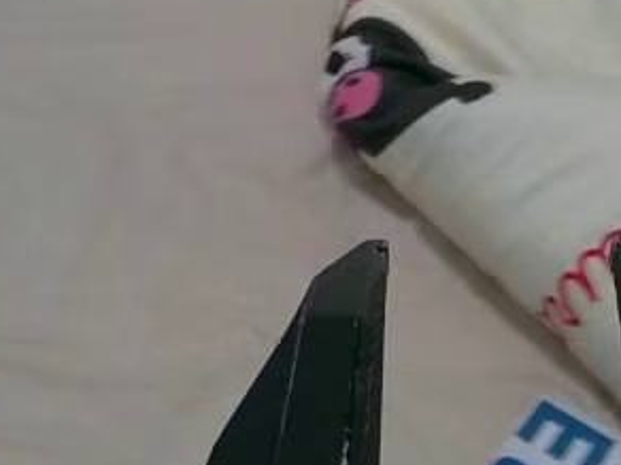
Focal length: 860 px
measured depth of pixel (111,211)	54.2cm
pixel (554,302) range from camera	41.0cm
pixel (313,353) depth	8.4cm
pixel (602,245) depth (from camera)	39.2cm
